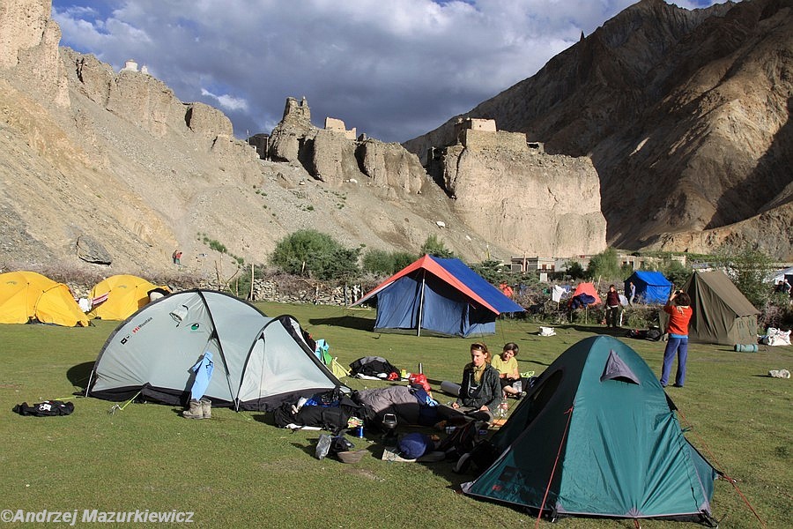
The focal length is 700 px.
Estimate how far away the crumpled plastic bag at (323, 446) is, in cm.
771.9
